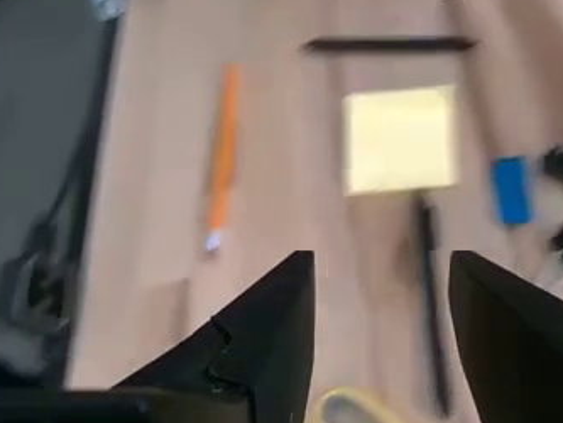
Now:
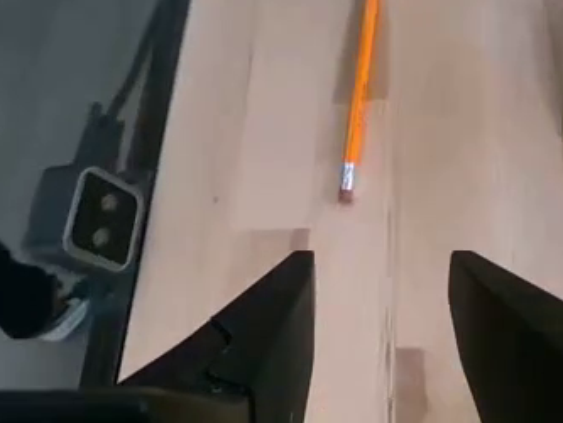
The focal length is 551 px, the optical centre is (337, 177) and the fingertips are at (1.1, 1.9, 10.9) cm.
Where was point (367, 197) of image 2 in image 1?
[227, 253]
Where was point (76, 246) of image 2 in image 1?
[30, 309]
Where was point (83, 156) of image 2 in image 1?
[28, 251]
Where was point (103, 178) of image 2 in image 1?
[44, 264]
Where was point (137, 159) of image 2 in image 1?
[64, 256]
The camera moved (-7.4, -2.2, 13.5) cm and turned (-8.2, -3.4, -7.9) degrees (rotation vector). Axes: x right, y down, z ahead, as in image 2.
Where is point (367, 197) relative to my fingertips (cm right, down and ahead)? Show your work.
Same point in image 1: (227, 253)
Lens distortion: small
Without the rotation = (227, 253) rotated by (8.2, 3.4, 7.9) degrees = (257, 160)
Disparity in x = 257 - 367 = -110 px
Pixels from centre = 257 - 337 = -80 px
Depth = (focal length * move right - pixels from centre * move ahead) / disparity = (551 * (-7.4) - (-80) * 13.5) / (-110) = (-4077.4 - (-1080)) / (-110) = -2997.4 / (-110) = 27.2 cm
Right of the camera = (x - centre x) * depth / focal length = (367 - 337) * 27.2 / 551 = 1.5 cm
Down from the camera = (y - centre y) * depth / focal length = (197 - 177) * 27.2 / 551 = 1.0 cm
Offset = (right, down, depth) - fingertips = (1.5, 1.0, 27.2) - (1.1, 1.9, 10.9) = (0.4, -0.9, 16.3) cm
Between the fingers? no
